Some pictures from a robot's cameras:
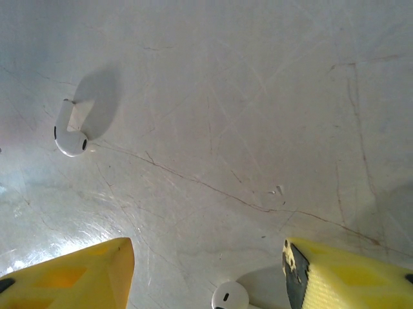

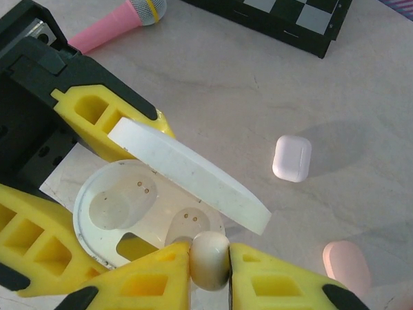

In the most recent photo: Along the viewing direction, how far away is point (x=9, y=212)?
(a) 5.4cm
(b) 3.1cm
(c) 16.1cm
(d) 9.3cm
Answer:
(d)
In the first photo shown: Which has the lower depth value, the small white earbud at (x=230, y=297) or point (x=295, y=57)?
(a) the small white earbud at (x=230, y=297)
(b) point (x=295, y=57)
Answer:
(b)
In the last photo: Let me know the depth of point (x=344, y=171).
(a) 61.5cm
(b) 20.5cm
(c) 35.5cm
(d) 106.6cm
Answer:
(c)
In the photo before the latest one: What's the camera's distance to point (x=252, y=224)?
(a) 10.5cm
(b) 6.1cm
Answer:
(a)
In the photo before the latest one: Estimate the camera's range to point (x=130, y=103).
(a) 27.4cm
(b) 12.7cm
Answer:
(b)
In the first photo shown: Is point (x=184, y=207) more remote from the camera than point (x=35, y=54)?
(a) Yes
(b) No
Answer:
(b)
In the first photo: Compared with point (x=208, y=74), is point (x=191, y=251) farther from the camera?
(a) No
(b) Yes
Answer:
(b)
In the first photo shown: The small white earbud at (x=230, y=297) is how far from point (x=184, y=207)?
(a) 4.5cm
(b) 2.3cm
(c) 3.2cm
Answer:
(a)
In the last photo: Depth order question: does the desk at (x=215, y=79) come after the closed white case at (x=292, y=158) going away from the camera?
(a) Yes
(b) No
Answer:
(a)
